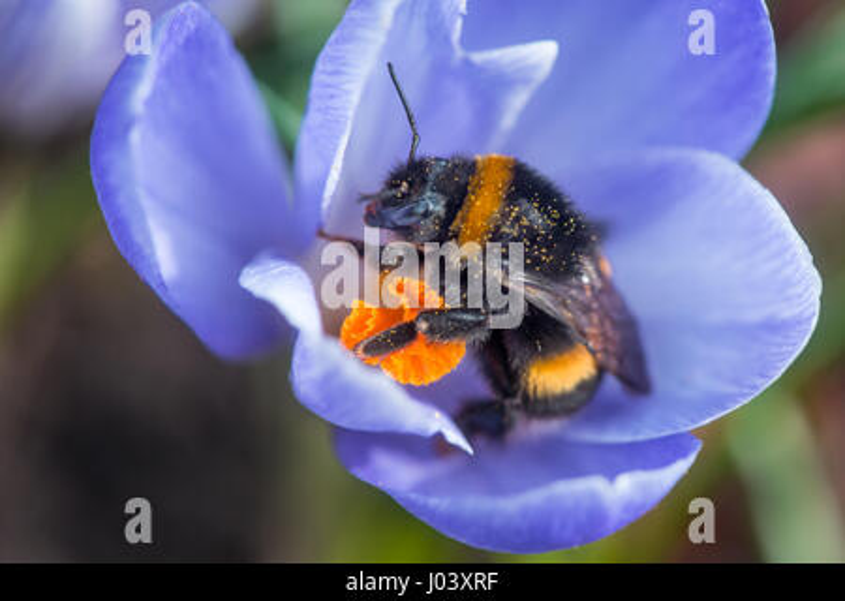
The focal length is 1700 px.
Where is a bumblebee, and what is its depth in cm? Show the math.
Location: (551, 286)
Opposite edges: (389, 64), (588, 399)
Apparent size = √((588 - 389)² + (399 - 64)²) = 390 px
Real size ≈ 2.7 cm
Distance from the camera = focal length × real size / apparent size = 1700 × 2.7 / 390 = 11.8 cm
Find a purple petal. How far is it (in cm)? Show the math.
Location: (521, 487)
Opposite edges: (344, 464), (671, 487)
Apparent size = √((671 - 344)² + (487 - 464)²) = 328 px
Real size ≈ 2.3 cm
Distance from the camera = focal length × real size / apparent size = 1700 × 2.3 / 328 = 11.9 cm
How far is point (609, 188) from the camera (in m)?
0.14
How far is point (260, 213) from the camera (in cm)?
13.6
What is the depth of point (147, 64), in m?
0.12
